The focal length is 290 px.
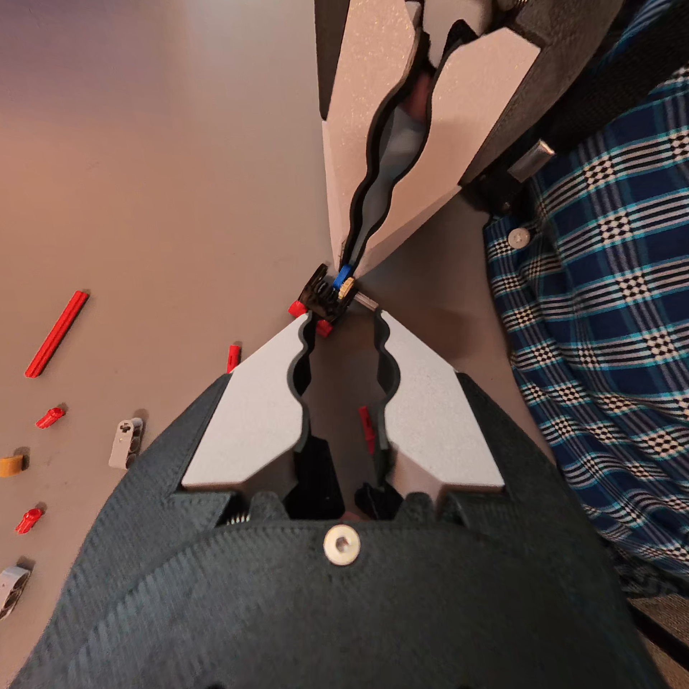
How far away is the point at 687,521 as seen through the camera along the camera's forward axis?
119 millimetres

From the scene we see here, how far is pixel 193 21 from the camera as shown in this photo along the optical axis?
0.17 meters

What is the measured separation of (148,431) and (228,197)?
13.2cm

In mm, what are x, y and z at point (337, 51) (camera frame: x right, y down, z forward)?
(-2, -104, 102)

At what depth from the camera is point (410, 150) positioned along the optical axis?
0.560 feet

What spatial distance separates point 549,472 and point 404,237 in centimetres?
10.6

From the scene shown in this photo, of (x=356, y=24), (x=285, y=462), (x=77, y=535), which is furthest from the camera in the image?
(x=77, y=535)

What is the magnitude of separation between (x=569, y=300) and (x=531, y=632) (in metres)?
0.12

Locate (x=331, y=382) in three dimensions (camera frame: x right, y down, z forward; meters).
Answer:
(-0.007, 0.020, 0.154)

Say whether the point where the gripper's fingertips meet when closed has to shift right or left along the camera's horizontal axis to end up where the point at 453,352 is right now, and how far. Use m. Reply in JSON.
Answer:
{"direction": "right", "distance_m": 0.060}

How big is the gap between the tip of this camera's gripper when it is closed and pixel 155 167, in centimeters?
13.5

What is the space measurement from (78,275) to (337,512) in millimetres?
183

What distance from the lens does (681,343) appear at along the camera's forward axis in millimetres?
90

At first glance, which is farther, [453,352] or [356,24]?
[453,352]

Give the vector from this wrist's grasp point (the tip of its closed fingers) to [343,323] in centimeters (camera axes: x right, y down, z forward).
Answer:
(-0.1, 0.4, 0.6)

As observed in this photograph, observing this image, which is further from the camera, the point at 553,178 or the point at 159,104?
the point at 159,104

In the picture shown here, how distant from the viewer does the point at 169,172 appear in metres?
0.16

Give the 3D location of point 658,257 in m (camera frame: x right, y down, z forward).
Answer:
(0.098, -0.027, 0.090)

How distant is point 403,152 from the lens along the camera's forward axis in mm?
170

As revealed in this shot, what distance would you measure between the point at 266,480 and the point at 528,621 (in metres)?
0.05

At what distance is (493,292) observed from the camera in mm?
163

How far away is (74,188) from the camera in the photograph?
0.16 metres

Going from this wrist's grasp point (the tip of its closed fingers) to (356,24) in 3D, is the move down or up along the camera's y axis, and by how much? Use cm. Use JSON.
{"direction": "up", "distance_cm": 9.2}

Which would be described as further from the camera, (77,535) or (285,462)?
(77,535)

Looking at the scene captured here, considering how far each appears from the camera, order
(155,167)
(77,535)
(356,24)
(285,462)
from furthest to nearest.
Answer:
(155,167) → (77,535) → (356,24) → (285,462)

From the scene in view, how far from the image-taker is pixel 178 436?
0.07 meters

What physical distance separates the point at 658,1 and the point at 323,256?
0.462ft
